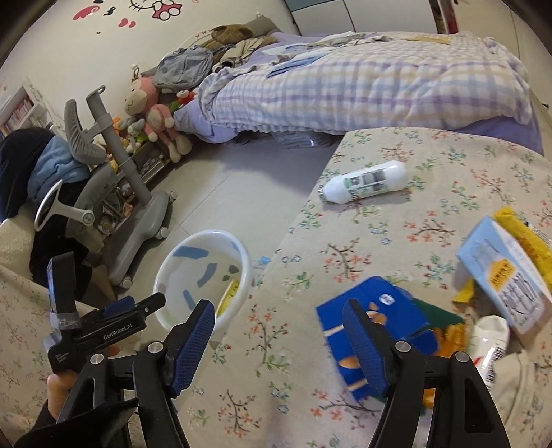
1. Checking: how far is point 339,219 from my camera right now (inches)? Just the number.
10.6
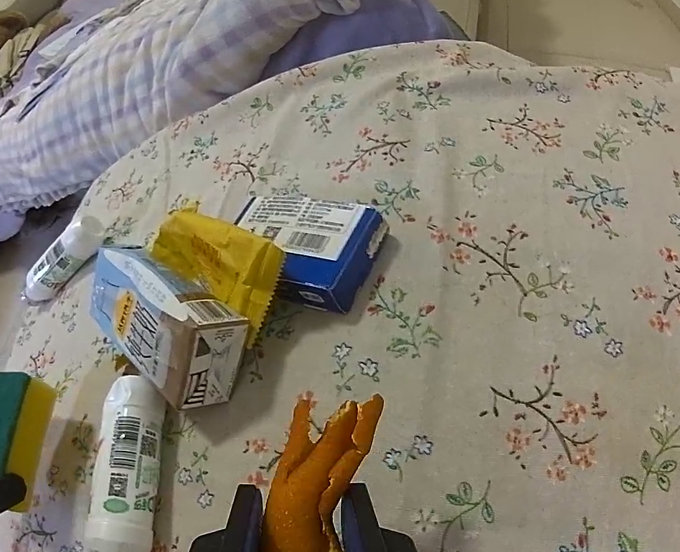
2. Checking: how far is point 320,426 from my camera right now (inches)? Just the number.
7.7
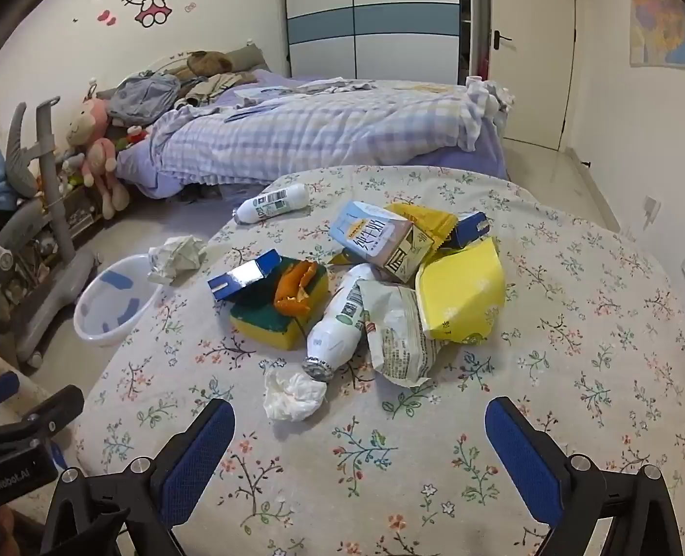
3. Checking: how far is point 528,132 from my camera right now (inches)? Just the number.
82.4
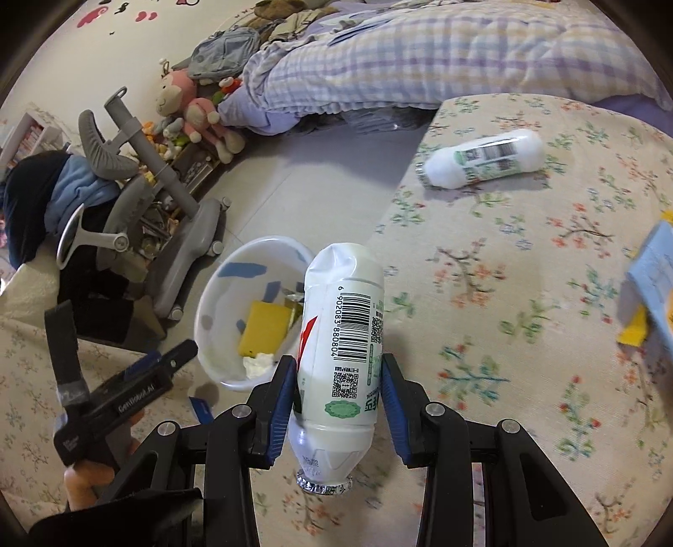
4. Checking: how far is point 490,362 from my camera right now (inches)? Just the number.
5.2
